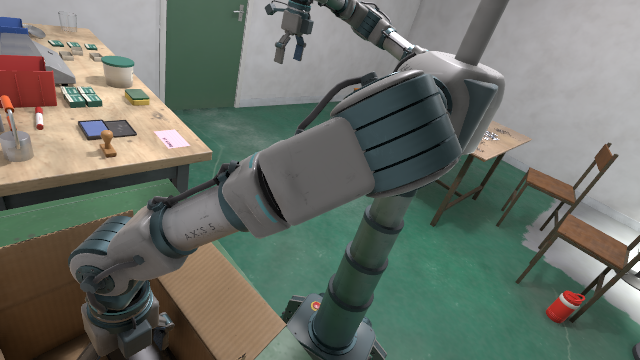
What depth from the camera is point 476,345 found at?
6.214 ft

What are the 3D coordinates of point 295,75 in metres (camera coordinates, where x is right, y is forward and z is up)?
(-0.311, 4.207, 1.328)

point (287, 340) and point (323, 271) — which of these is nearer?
point (287, 340)

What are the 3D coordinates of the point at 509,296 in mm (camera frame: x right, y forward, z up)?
(1329, 2322, -817)

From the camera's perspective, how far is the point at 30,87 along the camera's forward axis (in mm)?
1078

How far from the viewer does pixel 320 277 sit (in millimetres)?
2016

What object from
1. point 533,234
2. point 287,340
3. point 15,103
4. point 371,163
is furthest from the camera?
point 533,234

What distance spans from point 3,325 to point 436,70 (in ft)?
2.698

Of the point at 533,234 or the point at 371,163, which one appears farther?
the point at 533,234

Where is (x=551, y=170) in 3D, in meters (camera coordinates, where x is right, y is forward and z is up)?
(3.050, 4.361, 0.125)

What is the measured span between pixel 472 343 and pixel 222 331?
1891 millimetres

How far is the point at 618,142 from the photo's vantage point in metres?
3.841

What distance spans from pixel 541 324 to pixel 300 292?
63.80 inches

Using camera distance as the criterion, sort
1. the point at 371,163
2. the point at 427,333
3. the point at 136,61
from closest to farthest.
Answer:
the point at 371,163 → the point at 427,333 → the point at 136,61

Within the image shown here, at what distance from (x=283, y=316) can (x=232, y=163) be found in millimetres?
1530

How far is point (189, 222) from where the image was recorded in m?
0.300

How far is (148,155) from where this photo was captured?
3.463ft

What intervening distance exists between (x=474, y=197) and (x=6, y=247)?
142.62 inches

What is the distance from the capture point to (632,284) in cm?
284.2

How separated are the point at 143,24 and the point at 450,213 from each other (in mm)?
3152

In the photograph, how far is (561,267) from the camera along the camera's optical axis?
280.5cm

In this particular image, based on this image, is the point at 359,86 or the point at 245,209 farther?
the point at 359,86

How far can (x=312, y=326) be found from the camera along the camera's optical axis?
1.250 meters
